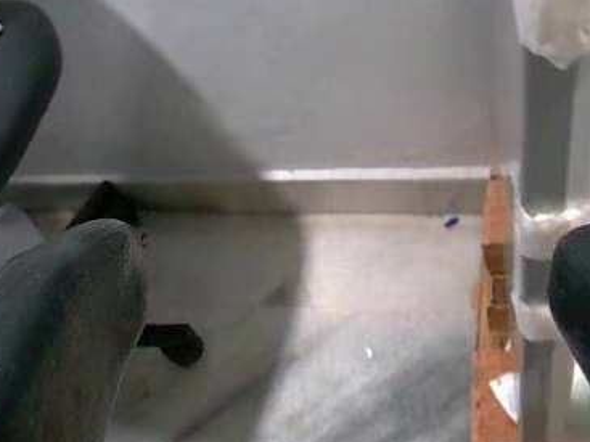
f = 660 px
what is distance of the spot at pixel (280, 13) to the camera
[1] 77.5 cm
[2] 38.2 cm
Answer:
1
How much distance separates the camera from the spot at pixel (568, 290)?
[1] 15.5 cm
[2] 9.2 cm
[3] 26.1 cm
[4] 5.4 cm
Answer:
2
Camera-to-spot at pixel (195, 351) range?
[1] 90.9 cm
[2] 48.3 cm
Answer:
1
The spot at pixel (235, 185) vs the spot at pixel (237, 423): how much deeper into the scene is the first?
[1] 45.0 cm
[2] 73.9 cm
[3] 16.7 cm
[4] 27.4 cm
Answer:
3
